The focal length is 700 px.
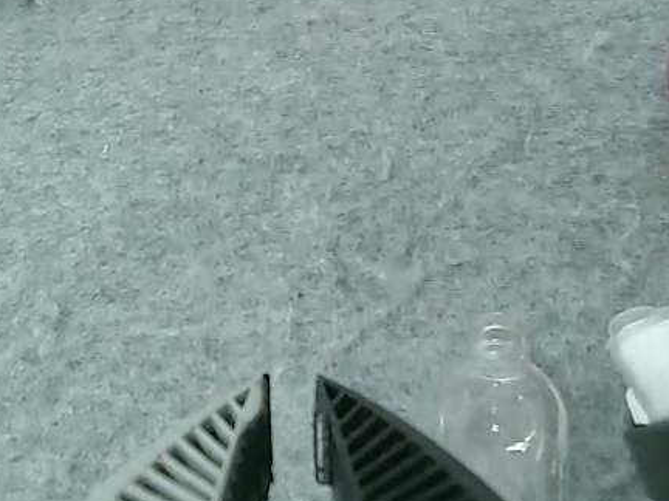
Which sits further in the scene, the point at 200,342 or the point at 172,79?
the point at 172,79

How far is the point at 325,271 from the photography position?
31.6 cm

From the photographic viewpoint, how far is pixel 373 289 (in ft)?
1.009

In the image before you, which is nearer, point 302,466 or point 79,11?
point 302,466

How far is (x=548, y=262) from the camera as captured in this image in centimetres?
30.4

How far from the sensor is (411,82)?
38.6 cm

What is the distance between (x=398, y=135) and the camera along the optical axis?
0.362m

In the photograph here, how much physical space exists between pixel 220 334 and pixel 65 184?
13.3 cm

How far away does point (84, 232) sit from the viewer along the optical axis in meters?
0.347

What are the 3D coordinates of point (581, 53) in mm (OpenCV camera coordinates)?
(136, -108, 387)

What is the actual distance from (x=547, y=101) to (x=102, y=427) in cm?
26.7

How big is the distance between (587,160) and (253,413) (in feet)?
0.893

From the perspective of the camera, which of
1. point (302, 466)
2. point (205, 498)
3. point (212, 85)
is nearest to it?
point (205, 498)

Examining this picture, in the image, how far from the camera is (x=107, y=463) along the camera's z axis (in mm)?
270

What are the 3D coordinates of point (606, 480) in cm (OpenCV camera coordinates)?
(9.4, 8.0, 23.7)

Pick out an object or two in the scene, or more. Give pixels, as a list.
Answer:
- uncapped bottle (505,422)

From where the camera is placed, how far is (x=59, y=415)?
287 mm

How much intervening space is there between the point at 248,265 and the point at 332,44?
162 millimetres
